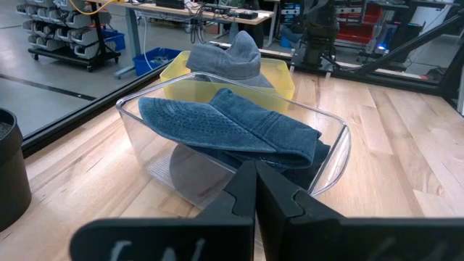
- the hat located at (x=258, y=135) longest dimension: 0.169 m.
